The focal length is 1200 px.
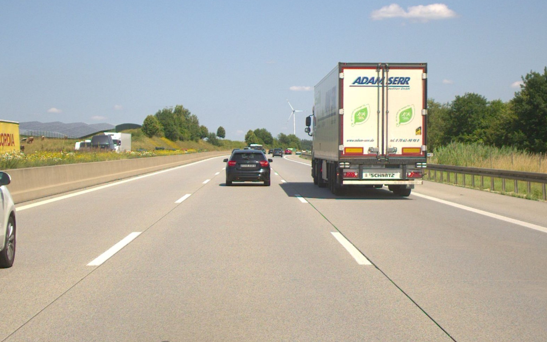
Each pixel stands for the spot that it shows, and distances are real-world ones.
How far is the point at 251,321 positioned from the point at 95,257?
618 centimetres

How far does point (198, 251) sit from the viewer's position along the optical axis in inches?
673

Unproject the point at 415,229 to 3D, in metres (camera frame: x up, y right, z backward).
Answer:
(-1.06, 2.58, -21.91)

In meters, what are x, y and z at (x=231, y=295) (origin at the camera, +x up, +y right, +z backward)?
(-1.27, -0.43, -12.34)

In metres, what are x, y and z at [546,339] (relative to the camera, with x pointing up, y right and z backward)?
(-1.32, 2.16, -9.55)

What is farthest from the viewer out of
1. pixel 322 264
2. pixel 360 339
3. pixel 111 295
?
pixel 322 264

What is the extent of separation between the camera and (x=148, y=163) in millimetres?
66166

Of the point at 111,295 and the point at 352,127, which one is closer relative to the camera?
the point at 111,295

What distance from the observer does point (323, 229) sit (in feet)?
71.5

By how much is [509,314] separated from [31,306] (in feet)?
14.4

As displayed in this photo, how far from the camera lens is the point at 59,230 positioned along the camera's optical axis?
21.1m

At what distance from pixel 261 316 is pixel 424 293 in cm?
233

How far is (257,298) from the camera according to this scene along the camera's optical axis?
39.1ft

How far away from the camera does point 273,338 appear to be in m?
9.45

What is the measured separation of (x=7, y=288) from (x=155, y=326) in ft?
10.3

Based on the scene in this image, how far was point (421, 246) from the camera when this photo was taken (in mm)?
18167

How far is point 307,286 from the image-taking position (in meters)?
13.0

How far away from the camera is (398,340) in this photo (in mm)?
9492

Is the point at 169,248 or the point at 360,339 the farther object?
the point at 169,248

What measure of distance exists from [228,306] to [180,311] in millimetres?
616

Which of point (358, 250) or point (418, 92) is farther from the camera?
point (418, 92)

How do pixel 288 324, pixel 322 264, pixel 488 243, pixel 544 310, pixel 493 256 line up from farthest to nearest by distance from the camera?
pixel 488 243, pixel 493 256, pixel 322 264, pixel 544 310, pixel 288 324

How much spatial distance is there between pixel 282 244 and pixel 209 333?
8.64 m
